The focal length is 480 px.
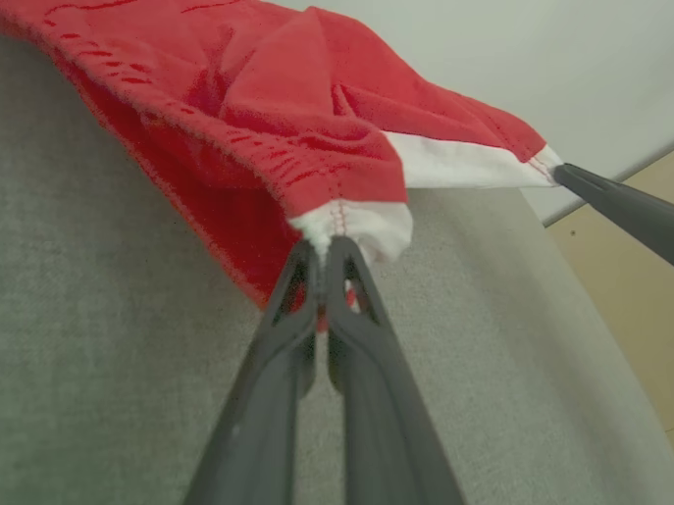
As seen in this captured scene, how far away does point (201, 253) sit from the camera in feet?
0.509

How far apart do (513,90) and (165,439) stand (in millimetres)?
739

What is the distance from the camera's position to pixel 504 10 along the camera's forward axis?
23.10 inches

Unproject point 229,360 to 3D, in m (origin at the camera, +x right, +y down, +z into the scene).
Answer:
(-0.032, 0.033, 0.142)

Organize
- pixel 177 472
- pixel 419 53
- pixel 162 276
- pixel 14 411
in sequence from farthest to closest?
pixel 419 53, pixel 162 276, pixel 177 472, pixel 14 411

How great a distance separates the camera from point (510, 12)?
0.592m

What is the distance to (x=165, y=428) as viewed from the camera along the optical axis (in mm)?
118

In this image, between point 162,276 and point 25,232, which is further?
point 162,276

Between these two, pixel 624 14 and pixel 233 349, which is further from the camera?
pixel 624 14

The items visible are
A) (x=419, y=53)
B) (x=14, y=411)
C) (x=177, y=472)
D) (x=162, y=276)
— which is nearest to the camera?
(x=14, y=411)

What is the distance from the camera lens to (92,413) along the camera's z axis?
106 millimetres

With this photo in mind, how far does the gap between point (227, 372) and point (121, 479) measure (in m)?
0.042

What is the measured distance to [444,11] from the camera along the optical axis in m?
0.560

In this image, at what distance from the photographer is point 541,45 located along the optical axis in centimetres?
65.5

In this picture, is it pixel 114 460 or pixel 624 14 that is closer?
pixel 114 460

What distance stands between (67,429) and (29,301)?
0.031m

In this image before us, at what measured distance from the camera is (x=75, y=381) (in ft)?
0.349

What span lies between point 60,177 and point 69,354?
5.2cm

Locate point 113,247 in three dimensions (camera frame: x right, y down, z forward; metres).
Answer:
(-0.063, -0.001, 0.131)

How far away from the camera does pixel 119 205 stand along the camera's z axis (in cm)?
14.0

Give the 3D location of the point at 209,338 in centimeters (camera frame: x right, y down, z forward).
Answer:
(-3.8, 2.6, 14.1)

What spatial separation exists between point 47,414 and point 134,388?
21 mm
